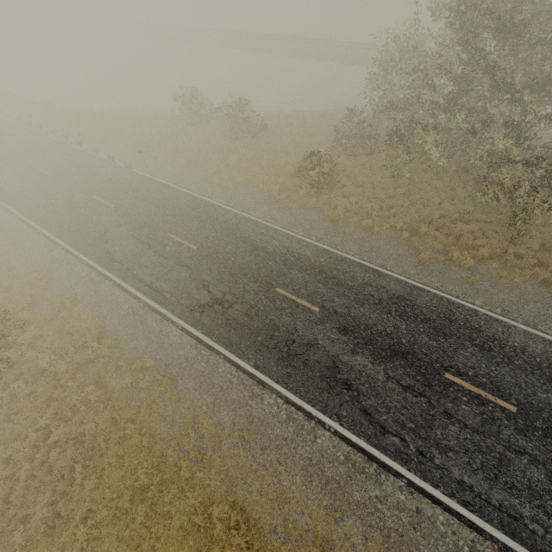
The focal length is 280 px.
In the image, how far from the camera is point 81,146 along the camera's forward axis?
884 inches

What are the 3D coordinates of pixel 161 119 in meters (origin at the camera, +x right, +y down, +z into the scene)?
(-10.68, -14.62, 25.78)

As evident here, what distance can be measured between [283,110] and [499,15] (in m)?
19.3

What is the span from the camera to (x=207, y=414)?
1006 cm

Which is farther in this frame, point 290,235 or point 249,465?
point 290,235

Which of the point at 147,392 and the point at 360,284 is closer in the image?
the point at 147,392

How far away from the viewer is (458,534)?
7.71m

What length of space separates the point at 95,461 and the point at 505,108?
69.2 ft

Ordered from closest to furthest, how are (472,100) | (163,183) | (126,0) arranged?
1. (472,100)
2. (163,183)
3. (126,0)

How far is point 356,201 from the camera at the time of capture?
16.7m

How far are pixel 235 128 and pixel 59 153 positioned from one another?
14969 millimetres

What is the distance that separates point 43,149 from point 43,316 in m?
18.6

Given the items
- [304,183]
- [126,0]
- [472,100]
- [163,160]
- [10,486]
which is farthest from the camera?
[126,0]

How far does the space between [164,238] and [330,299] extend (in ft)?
32.2

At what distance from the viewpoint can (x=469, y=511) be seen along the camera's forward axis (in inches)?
310

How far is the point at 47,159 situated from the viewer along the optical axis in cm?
2219

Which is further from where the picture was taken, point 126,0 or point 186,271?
point 126,0

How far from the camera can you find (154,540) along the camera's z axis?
8.10m

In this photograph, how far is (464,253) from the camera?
1361cm
